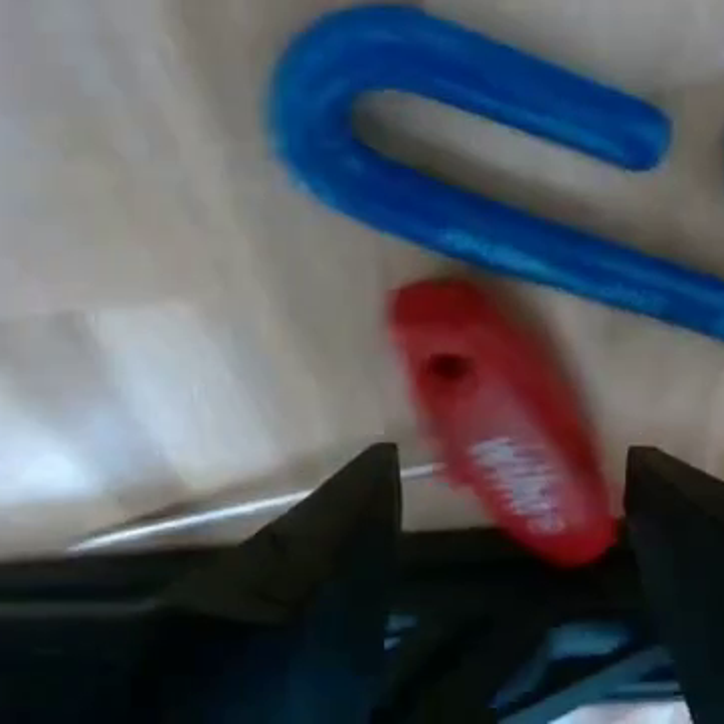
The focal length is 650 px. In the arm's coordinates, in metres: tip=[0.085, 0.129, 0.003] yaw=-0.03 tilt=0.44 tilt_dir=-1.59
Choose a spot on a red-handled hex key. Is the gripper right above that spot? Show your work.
Red-handled hex key: at (497, 435)
Where the gripper would land: (514, 444)
Gap right in the picture ≈ -0.003 m
Gap up in the picture ≈ 0.002 m
Picture right, in the arm's axes = (cos(yaw), sin(yaw)) = (cos(-0.03), sin(-0.03)) = (1.000, -0.030)
Picture up, in the arm's axes = (-sin(yaw), cos(yaw)) = (0.030, 1.000)
Move = gap right · picture right + gap up · picture up = -0.003 · (1.000, -0.030) + 0.002 · (0.030, 1.000) = (-0.003, 0.002) m
Target = tip + move = (0.085, 0.129) + (-0.003, 0.002) = (0.082, 0.131) m
Length of the move = √((-0.003)² + 0.002²) = 0.004 m
Lined up (within 0.02 m)? 0.004 < 0.02, so yes
